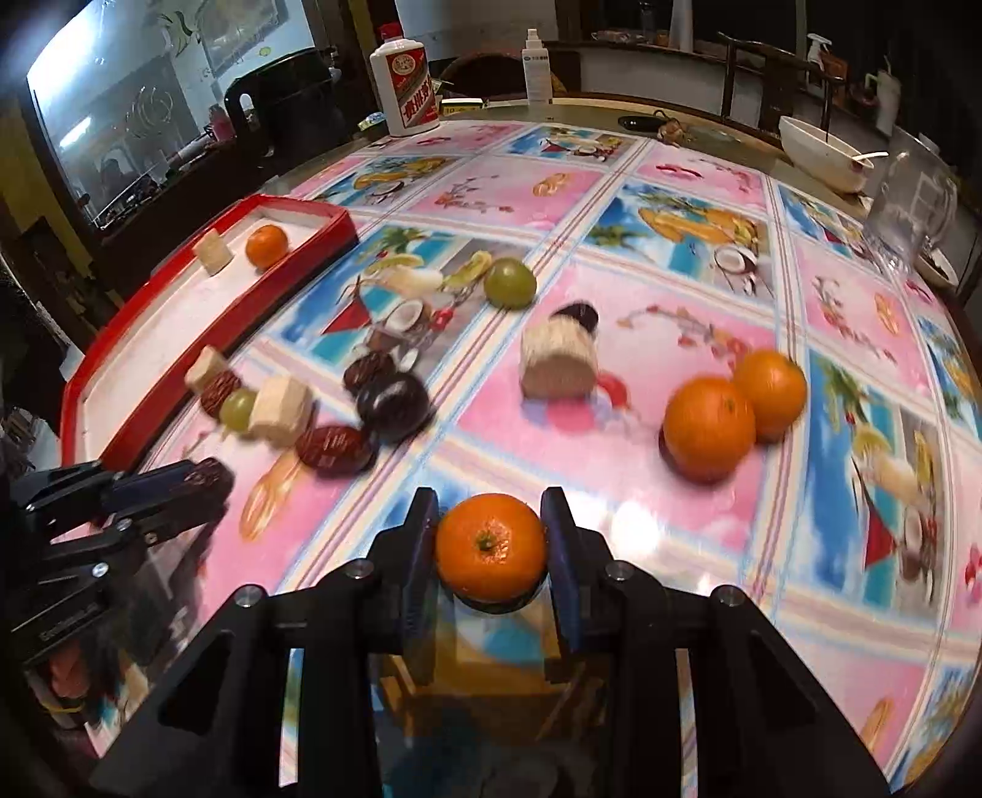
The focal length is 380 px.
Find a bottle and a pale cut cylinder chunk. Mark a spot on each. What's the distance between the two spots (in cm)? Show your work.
Bottle: at (397, 87), depth ≈ 36.2 cm
Pale cut cylinder chunk: at (557, 347), depth ≈ 13.2 cm
Gap in the image plane ≈ 42.9 cm
Depth gap = 36.2 - 13.2 = 23.0 cm
Straight-line distance = sqrt(gap in the image plane^2 + depth gap^2) = sqrt(42.9^2 + 23.0^2) = 48.7 cm
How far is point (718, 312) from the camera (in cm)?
17.1
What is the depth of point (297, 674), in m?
0.098
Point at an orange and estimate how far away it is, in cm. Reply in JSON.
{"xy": [492, 538], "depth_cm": 9.7}
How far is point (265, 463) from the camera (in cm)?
15.5
